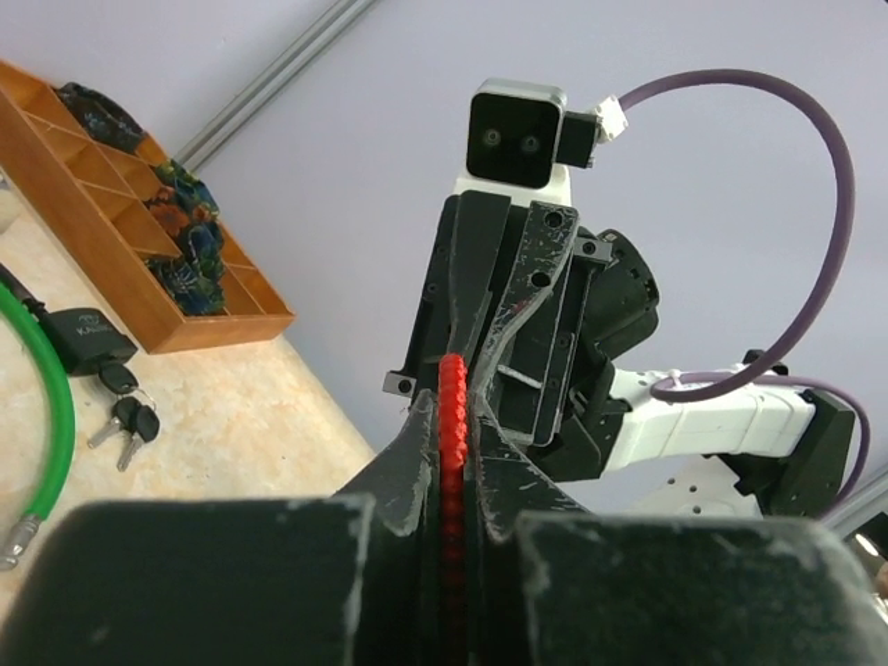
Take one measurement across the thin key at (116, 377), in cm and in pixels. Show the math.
Actual size ~ 3.0 cm
Edges: (104, 364), (131, 392)
Size in pixels = sqrt((131 - 104)**2 + (392 - 364)**2) = 39 px
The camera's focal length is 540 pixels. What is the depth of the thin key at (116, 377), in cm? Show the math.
Distance = focal length * actual size / size in pixels = 540 * 3.0 / 39 = 41.5 cm
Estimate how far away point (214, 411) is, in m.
0.529
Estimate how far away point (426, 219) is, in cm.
83.0
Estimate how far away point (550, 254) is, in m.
0.219
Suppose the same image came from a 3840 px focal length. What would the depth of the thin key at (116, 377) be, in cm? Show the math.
Distance = focal length * actual size / size in pixels = 3840 * 3.0 / 39 = 295.4 cm
